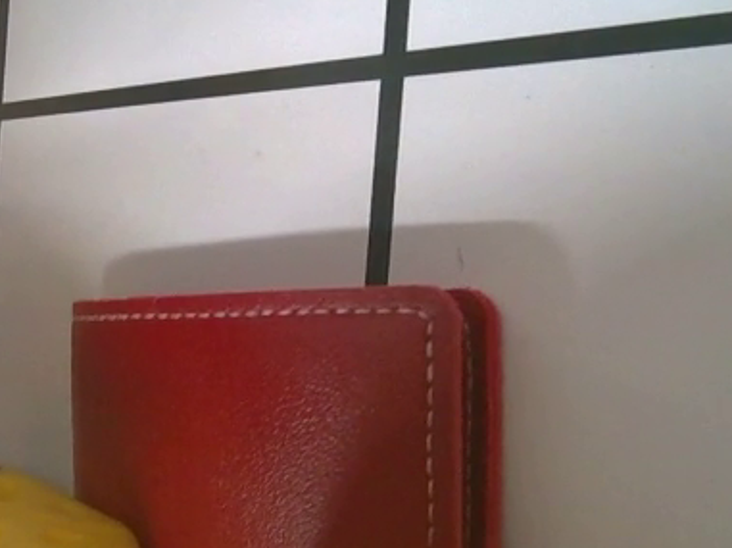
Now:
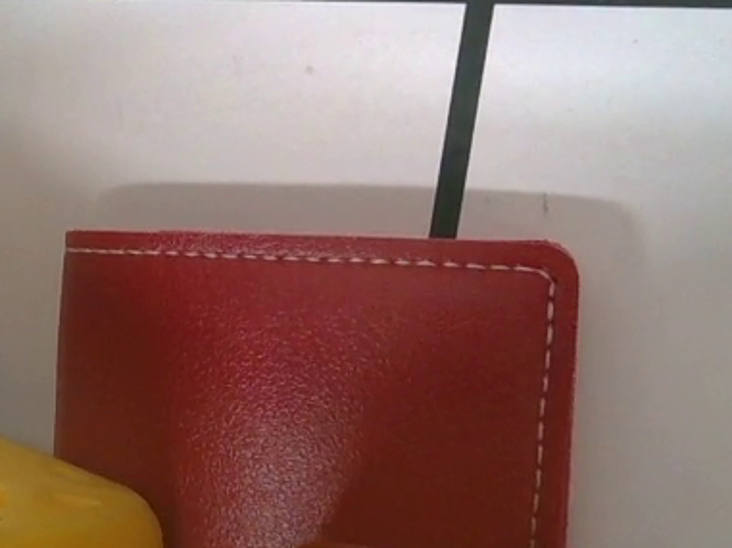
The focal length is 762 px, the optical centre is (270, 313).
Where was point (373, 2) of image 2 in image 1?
[306, 87]
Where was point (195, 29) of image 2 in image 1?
[171, 127]
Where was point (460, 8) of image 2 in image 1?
[375, 84]
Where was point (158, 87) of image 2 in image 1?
[147, 179]
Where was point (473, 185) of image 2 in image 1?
[398, 242]
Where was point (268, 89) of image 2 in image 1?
[229, 172]
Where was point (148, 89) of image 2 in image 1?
[140, 182]
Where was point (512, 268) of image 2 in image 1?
[401, 321]
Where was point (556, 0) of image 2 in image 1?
[455, 67]
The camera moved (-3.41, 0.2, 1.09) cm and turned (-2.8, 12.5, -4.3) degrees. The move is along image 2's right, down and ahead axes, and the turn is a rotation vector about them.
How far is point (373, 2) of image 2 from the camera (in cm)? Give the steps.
Match in image 1: (306, 87)
Lens distortion: small
Corrected for the turn = (306, 87) rotated by (2.8, -12.5, 4.3) degrees = (157, 40)
Disparity in x = 157 − 373 = -216 px
Pixels from centre = 157 − 270 = -113 px
Depth = (focal length × move right − pixels from centre × move ahead) ÷ disparity = (762 × (-3.41) − (-113) × 1.09) ÷ (-216) = (-2598.42 − (-123.17)) ÷ (-216) = -2475.25 ÷ (-216) = 11.5 cm
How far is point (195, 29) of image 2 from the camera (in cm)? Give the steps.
Match in image 1: (171, 127)
Lens distortion: small
Corrected for the turn = (171, 127) rotated by (2.8, -12.5, 4.3) degrees = (9, 62)
Disparity in x = 9 − 195 = -186 px
Pixels from centre = 9 − 270 = -261 px
Depth = (focal length × move right − pixels from centre × move ahead) ÷ disparity = (762 × (-3.41) − (-261) × 1.09) ÷ (-186) = (-2598.42 − (-284.49)) ÷ (-186) = -2313.93 ÷ (-186) = 12.4 cm
